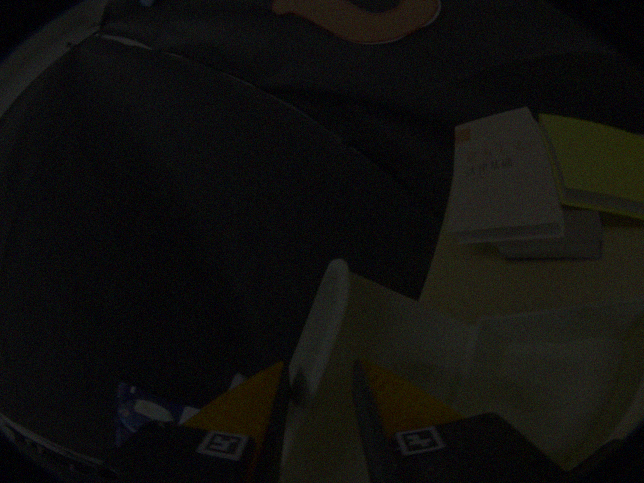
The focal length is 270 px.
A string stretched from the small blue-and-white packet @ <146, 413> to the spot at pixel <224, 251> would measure 65 centimeters.
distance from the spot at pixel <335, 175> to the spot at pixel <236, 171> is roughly 26 centimeters
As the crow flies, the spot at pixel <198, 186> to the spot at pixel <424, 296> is 60 centimeters.
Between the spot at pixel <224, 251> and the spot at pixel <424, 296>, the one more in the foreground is the spot at pixel <424, 296>.
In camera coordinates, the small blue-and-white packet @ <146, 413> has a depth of 50 centimeters.
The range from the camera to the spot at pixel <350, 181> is 71 centimeters.
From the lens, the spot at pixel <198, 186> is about 61 centimeters away.
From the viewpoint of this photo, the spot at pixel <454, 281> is 44 centimeters away.
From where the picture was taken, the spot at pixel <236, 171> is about 63 centimeters away.
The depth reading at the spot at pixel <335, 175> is 69 centimeters.
